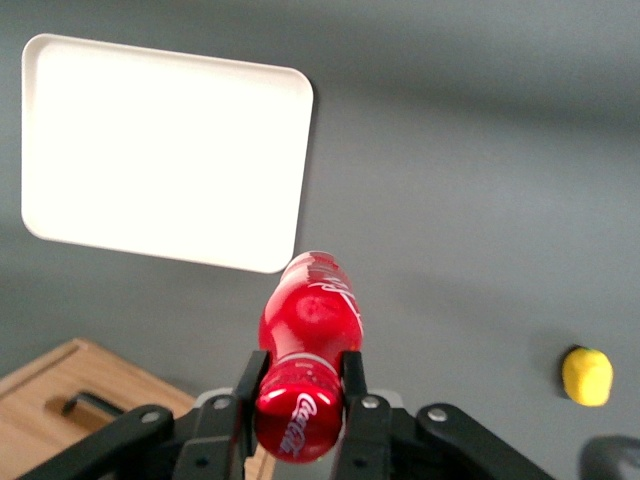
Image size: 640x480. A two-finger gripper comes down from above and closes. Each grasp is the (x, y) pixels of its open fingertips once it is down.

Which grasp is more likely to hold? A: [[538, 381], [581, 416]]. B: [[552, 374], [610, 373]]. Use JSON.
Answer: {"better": "B", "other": "slips"}

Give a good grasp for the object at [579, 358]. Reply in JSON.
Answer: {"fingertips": [[561, 397], [601, 346]]}

